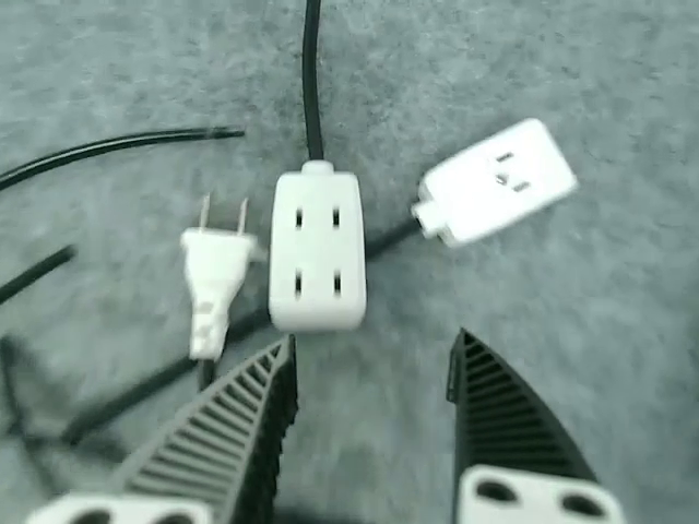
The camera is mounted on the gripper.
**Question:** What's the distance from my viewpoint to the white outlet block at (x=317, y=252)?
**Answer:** 6.1 inches.

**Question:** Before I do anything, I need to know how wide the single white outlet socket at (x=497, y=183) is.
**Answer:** 1.3 inches.

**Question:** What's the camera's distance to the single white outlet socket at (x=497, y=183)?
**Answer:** 7.0 inches.

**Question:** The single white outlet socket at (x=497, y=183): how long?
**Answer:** 2.3 inches.

